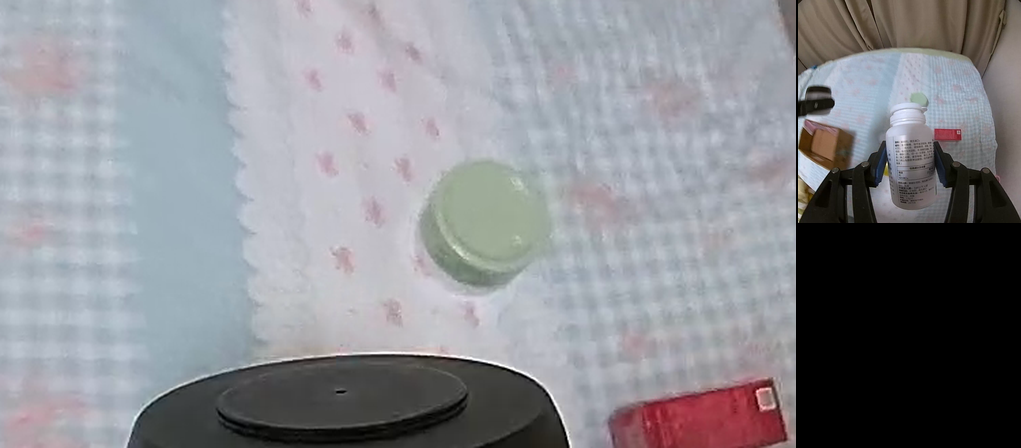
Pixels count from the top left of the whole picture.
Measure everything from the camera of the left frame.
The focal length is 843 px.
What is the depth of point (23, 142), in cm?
45.6
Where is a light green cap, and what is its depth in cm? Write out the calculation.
Pixel: (482, 229)
Edge pixels: (443, 173), (522, 271)
Size in the image = √((522 - 443)² + (271 - 173)²) = 126 px
Real size ≈ 7.1 cm
Distance from the camera = focal length × real size / size in the image = 843 × 7.1 / 126 = 47.5 cm
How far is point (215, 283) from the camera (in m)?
0.457
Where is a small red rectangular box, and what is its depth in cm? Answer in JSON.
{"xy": [698, 430], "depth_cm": 45.4}
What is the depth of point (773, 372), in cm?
52.5
